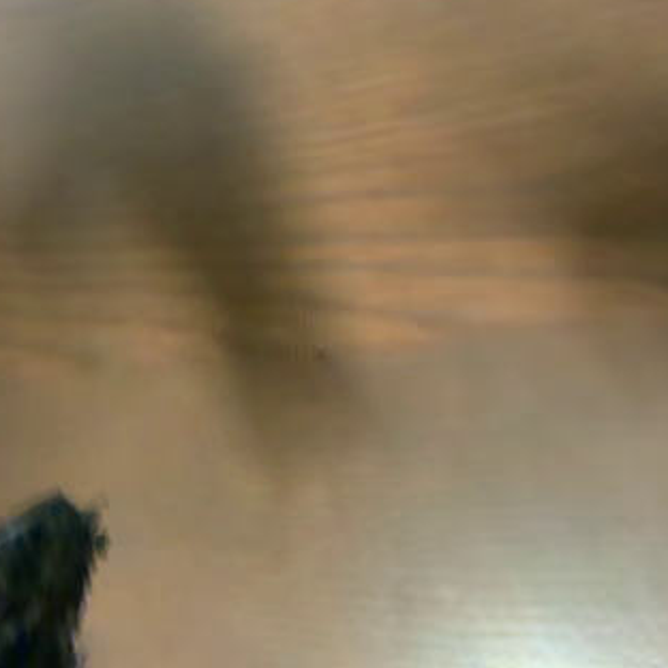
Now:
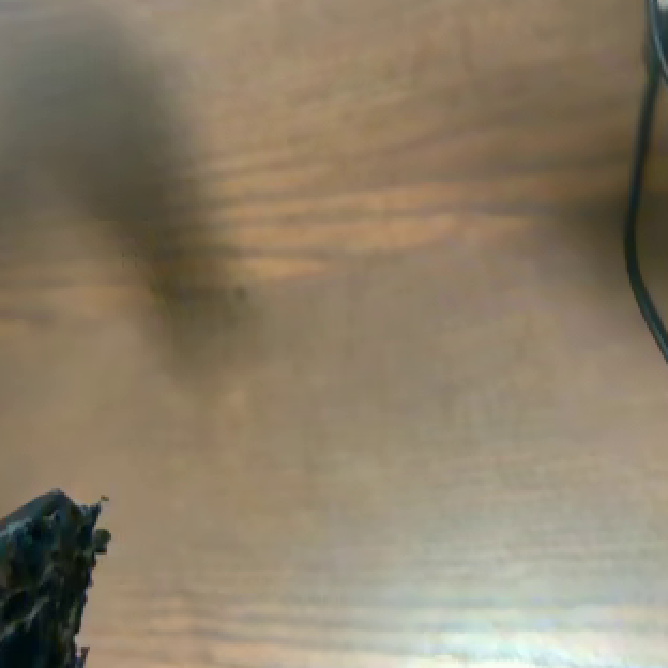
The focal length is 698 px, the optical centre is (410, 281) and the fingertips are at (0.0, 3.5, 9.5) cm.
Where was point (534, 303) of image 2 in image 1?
out of view
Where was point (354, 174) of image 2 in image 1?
[474, 215]
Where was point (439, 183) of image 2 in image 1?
[593, 239]
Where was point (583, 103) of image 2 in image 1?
out of view
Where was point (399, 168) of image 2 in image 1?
[535, 213]
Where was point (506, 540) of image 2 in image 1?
out of view
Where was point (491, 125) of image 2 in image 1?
out of view
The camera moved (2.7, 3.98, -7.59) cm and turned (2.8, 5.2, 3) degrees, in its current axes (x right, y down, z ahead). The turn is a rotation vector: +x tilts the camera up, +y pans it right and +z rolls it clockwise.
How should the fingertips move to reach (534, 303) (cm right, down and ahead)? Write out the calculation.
In image 1: out of view, so can't triangulate
Depth ≈ 29.8 cm
Right of the camera = (x - centre x) · depth / focal length = (534 - 410) · 29.8 / 698 = 5.3 cm
Down from the camera = (y - centre y) · depth / focal length = (303 - 281) · 29.8 / 698 = 0.9 cm
Offset = (right, down, depth) - fingertips = (5.3, 0.9, 29.8) - (0.0, 3.5, 9.5) = (5.3, -2.6, 20.3) cm
Would closing now pinch that exact spot? no
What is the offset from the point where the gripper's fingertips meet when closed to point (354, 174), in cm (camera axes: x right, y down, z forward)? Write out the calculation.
In image 1: (474, 215)
Lens distortion: small
Without the rotation = (474, 215) rotated by (-2.8, -5.2, -3) degrees = (408, 248)
Disparity in y = 248 - 174 = 74 px
Pixels from centre = 248 - 281 = -33 px
Depth = (focal length · move down - pixels from centre · move ahead) / disparity = (698 · 3.98 - (-33) · (-7.59)) / 74 = (2778.04 - 250.47) / 74 = 2527.57 / 74 = 34.2 cm
Right of the camera = (x - centre x) · depth / focal length = (354 - 410) · 34.2 / 698 = -2.7 cm
Down from the camera = (y - centre y) · depth / focal length = (174 - 281) · 34.2 / 698 = -5.2 cm
Offset = (right, down, depth) - fingertips = (-2.7, -5.2, 34.2) - (0.0, 3.5, 9.5) = (-2.7, -8.7, 24.7) cm
Would closing now pinch that exact spot? no
